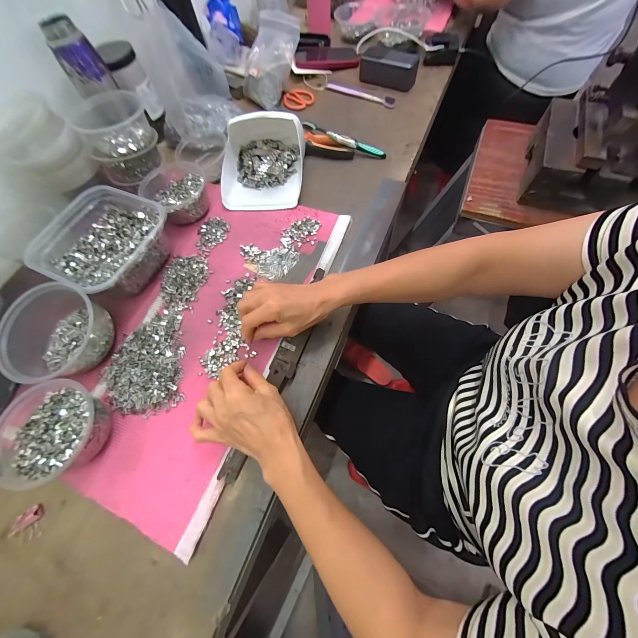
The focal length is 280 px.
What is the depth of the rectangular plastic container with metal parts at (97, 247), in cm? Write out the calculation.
Edges: (26, 248), (170, 247)
Real size across the line of sight ~ 23.6 cm
Size in pixels = sqrt((170 - 26)**2 + (248 - 247)**2) = 144 px
Distance from the camera = focal length * real size / size in pixels = 280 * 23.6 / 144 = 45.9 cm
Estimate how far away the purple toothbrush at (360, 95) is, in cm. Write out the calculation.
Edges: (325, 86), (395, 104)
Real size across the line of sight ~ 17.2 cm
Size in pixels = sqrt((395 - 325)**2 + (104 - 86)**2) = 72 px
Distance from the camera = focal length * real size / size in pixels = 280 * 17.2 / 72 = 66.9 cm
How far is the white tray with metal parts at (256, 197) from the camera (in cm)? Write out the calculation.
Edges: (262, 111), (262, 211)
Real size across the line of sight ~ 18.8 cm
Size in pixels = 211 - 111 = 100 px
Distance from the camera = focal length * real size / size in pixels = 280 * 18.8 / 100 = 52.6 cm
